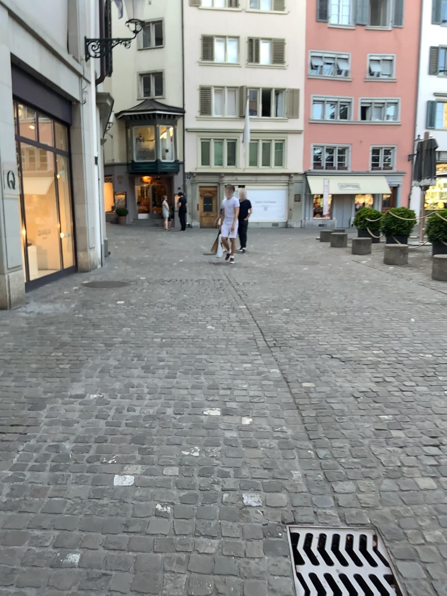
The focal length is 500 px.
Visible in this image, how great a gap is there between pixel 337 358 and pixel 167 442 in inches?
78.1

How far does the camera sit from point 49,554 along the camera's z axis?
188 centimetres

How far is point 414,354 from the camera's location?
433cm

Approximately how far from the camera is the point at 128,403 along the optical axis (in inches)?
130

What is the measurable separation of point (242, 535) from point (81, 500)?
728 millimetres

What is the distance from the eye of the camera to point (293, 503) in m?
2.27

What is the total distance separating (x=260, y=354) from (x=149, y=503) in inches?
90.9

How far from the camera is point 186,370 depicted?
396cm

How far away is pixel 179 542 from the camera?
6.49 ft

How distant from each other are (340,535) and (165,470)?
88cm

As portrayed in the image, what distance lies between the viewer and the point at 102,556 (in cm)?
188

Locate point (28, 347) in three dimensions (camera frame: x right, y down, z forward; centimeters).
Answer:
(-172, 49, 442)

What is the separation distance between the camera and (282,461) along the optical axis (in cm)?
262

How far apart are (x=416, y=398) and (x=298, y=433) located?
99 centimetres

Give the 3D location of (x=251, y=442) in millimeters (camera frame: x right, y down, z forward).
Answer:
(162, 849, 2807)

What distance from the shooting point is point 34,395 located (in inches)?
133

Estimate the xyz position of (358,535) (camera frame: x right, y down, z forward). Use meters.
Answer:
(0.57, 1.02, 2.08)
